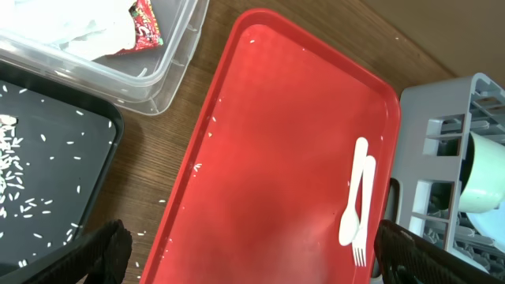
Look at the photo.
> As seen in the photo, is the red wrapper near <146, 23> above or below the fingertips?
The red wrapper near <146, 23> appears above the fingertips in the photo.
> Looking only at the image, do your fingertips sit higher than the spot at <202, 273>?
Yes.
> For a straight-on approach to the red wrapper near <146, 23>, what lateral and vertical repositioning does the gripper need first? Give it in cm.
Move 10.7 cm left and 6.8 cm up to align with the red wrapper near <146, 23>.
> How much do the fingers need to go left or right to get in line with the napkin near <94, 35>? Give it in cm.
For the napkin near <94, 35>: 14.9 cm left.
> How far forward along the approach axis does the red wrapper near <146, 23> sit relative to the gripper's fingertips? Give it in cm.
21.2 cm in the pointing direction.
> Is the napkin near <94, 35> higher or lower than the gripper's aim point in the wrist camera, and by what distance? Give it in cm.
You need 5.8 cm up.
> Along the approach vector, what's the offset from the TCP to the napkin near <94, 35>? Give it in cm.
18.7 cm.
